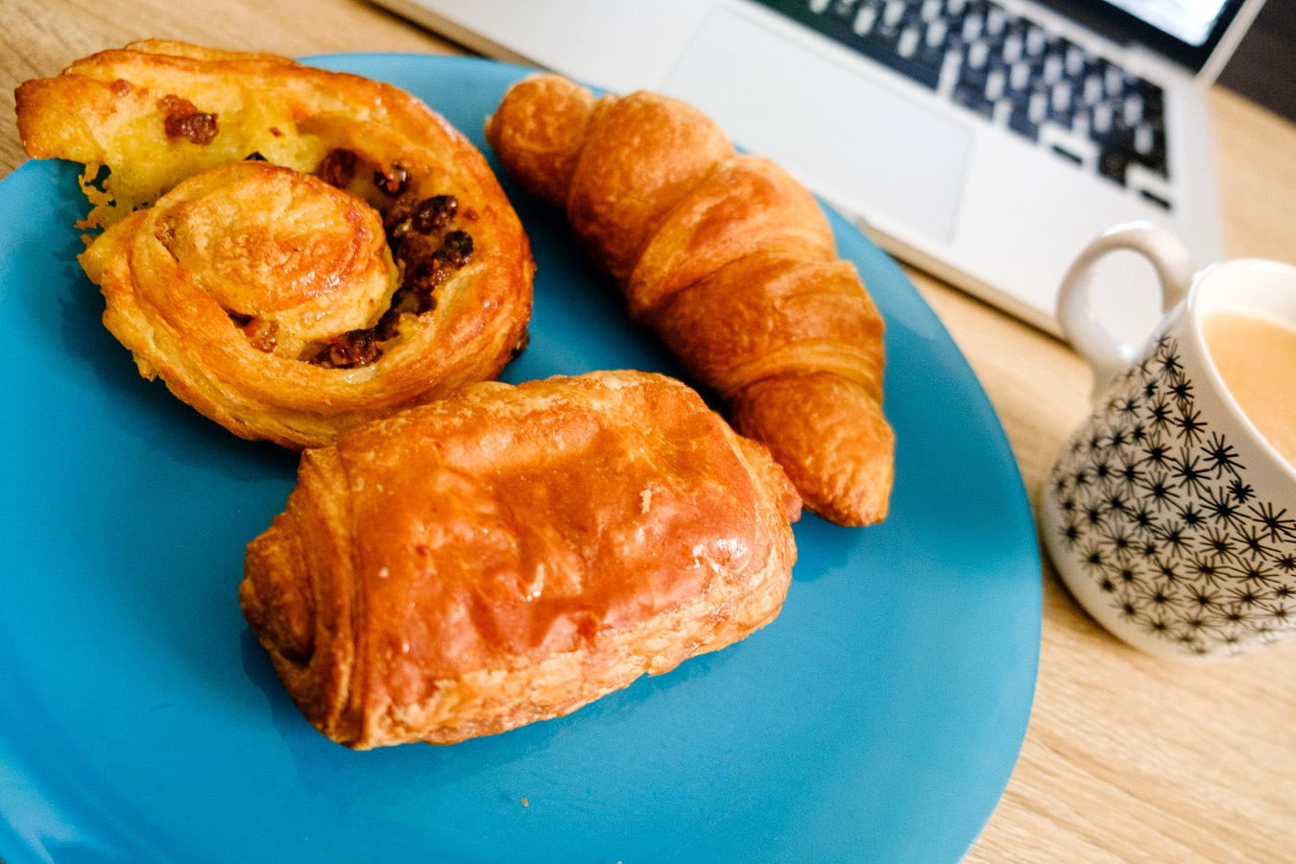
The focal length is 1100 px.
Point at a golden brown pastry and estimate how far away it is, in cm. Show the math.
Pixel: (515, 555)
Opposite edges: (254, 625), (791, 489)
Span in the image = sqrt((791 - 254)**2 + (625 - 489)**2) = 554 px
Physical span ~ 12.2 cm
Depth = focal length * physical span / span in the image = 1100 * 12.2 / 554 = 24.2 cm
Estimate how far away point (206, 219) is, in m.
0.27
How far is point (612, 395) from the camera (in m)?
0.27
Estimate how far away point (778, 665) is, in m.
0.29
